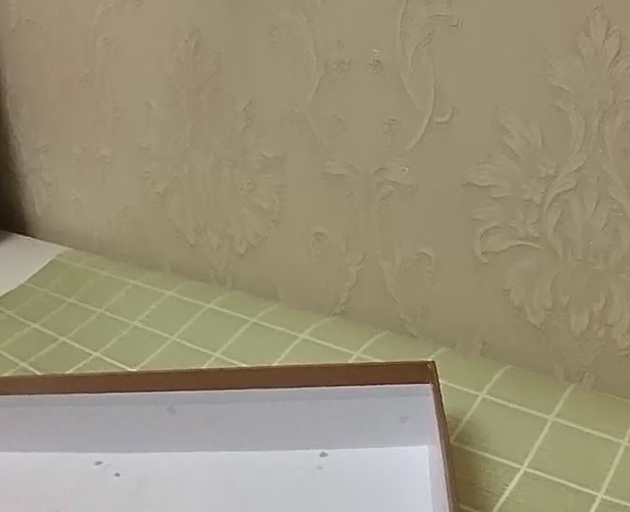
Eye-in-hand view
distance from camera to the point at (32,36)? No need to be exact.
55 centimetres
How much is the distance from the point at (7,277) to the point at (445,245)? No need to be exact.
37 centimetres
How far away does the point at (7,277) sit from the point where this was shot? No need to be exact.
55 centimetres
